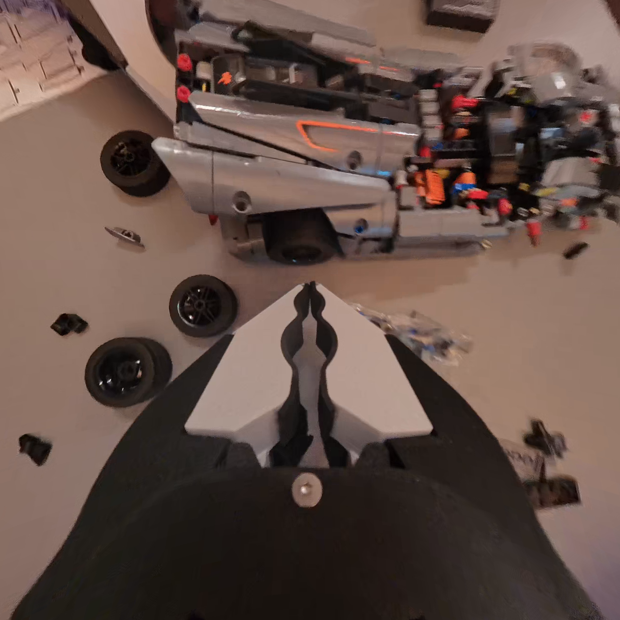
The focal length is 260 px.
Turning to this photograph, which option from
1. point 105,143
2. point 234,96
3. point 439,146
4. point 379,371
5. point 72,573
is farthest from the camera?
point 105,143

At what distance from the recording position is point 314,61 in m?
0.12

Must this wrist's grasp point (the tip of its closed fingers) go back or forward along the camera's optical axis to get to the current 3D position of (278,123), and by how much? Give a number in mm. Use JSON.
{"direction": "back", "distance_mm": 39}

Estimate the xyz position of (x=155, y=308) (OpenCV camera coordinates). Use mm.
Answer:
(-111, -1, 187)

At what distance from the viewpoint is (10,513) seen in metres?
0.17

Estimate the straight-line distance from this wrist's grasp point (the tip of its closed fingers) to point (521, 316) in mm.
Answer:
161

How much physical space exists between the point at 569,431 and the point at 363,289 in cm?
17.6

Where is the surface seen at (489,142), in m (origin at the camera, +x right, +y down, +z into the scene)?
(0.107, -0.099, 0.155)

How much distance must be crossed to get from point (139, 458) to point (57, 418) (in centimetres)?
18.6

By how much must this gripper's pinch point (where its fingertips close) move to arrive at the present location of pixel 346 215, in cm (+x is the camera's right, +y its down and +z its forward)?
(1.9, -3.5, -1.5)

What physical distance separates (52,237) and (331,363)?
23.3cm

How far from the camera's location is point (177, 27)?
14.7cm

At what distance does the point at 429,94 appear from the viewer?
153 mm

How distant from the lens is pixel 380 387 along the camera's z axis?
0.07 meters

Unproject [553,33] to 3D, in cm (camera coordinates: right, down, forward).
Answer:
(20.0, -22.7, 21.4)

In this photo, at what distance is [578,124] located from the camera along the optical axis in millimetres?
160

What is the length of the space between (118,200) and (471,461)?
25.2 cm

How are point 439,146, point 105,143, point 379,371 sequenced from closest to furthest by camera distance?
point 379,371 < point 439,146 < point 105,143

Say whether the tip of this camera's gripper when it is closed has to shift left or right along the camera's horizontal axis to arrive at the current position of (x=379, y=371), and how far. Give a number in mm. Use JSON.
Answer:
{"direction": "right", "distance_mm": 21}

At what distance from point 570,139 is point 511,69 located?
0.182 ft

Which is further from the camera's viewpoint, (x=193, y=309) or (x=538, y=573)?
(x=193, y=309)

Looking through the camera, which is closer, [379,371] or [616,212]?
[379,371]

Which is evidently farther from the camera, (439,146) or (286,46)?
(439,146)

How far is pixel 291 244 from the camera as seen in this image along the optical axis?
145mm

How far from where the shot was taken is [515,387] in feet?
0.61

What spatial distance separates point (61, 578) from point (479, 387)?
0.22 meters

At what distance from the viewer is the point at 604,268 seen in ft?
0.64
